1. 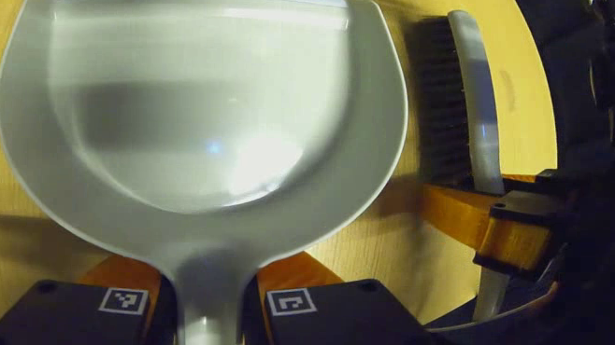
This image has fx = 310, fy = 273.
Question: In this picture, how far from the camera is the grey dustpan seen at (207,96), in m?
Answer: approx. 0.144 m

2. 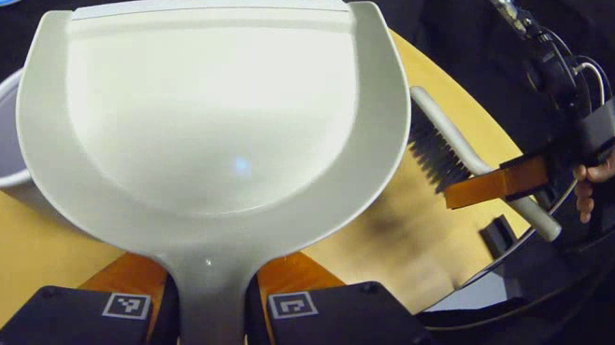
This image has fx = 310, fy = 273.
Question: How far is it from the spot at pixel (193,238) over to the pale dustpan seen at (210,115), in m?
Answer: approx. 0.070 m

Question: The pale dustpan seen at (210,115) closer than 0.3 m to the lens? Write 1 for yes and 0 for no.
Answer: 1

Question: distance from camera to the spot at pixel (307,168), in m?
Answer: approx. 0.158 m

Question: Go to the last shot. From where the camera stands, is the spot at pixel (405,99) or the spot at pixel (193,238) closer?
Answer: the spot at pixel (193,238)

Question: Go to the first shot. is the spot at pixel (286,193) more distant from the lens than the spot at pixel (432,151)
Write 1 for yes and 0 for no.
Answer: 0

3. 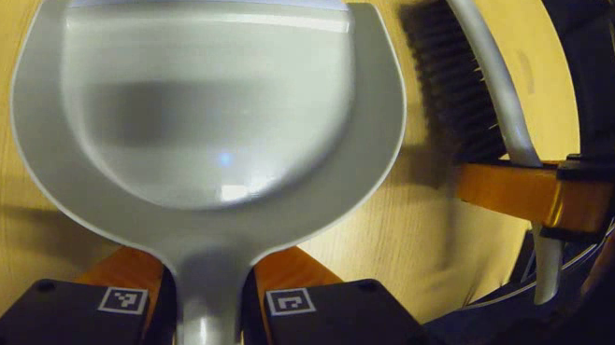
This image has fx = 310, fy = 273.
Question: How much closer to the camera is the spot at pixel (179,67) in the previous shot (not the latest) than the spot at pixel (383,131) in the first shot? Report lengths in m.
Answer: 0.020 m

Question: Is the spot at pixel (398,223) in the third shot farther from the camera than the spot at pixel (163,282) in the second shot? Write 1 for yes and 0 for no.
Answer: 1

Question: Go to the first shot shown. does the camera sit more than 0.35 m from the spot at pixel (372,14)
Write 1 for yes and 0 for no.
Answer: 0

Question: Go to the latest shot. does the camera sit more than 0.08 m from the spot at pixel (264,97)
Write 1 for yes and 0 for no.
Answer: 1

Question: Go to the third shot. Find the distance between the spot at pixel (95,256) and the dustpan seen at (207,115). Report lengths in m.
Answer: approx. 0.110 m

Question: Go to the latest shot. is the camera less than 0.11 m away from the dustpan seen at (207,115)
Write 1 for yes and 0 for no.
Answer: 0

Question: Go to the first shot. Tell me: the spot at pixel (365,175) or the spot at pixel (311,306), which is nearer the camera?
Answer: the spot at pixel (311,306)

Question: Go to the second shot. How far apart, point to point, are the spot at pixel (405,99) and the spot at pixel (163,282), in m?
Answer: approx. 0.141 m

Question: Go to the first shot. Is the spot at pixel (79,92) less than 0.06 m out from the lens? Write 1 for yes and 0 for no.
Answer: 0

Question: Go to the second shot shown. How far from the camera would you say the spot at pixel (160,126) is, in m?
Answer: approx. 0.135 m

